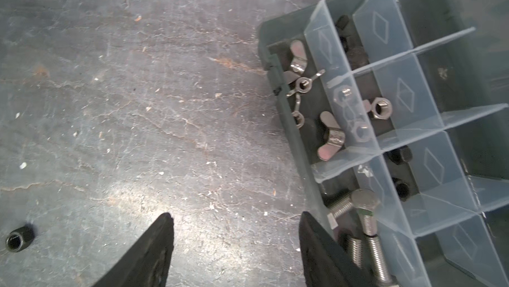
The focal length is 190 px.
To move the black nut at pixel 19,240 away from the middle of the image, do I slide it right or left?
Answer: left
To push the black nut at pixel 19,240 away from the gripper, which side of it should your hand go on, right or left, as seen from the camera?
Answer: right
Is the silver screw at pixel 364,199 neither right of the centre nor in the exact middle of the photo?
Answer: no
